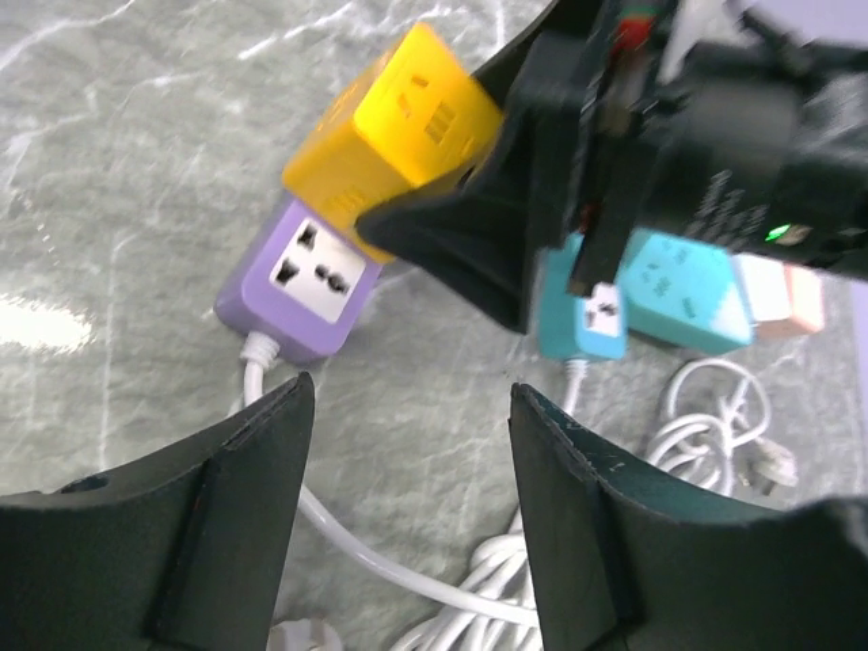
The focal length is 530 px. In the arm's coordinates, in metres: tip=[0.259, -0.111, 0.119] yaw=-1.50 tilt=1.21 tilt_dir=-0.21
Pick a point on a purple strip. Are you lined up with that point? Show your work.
Purple strip: at (305, 271)
Going straight down, the gripper lands at: (274, 413)
Error right in the picture ≈ -0.004 m
Error up in the picture ≈ 0.055 m
Picture right, in the arm's axes = (cos(yaw), sin(yaw)) = (cos(-1.50), sin(-1.50)) = (0.071, -0.997)
Picture up, in the arm's axes = (-sin(yaw), cos(yaw)) = (0.997, 0.071)
Move = error right * picture right + error up * picture up = -0.004 * (0.071, -0.997) + 0.055 * (0.997, 0.071) = (0.055, 0.008) m
New position = tip + move = (0.259, -0.111) + (0.055, 0.008) = (0.314, -0.103) m
Length of the move = sqrt(0.055^2 + 0.008^2) = 0.056 m
Lined up (within 0.02 m)? 0.056 >= 0.02, so no
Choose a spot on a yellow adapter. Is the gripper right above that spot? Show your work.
Yellow adapter: at (407, 115)
Going straight down, the gripper lands at: (274, 413)
Error right in the picture ≈ 0.002 m
Error up in the picture ≈ 0.094 m
Picture right, in the arm's axes = (cos(yaw), sin(yaw)) = (cos(-1.50), sin(-1.50)) = (0.071, -0.997)
Picture up, in the arm's axes = (-sin(yaw), cos(yaw)) = (0.997, 0.071)
Move = error right * picture right + error up * picture up = 0.002 * (0.071, -0.997) + 0.094 * (0.997, 0.071) = (0.094, 0.005) m
New position = tip + move = (0.259, -0.111) + (0.094, 0.005) = (0.353, -0.106) m
Length of the move = sqrt(0.094^2 + 0.005^2) = 0.094 m
Lined up (within 0.02 m)? 0.094 >= 0.02, so no
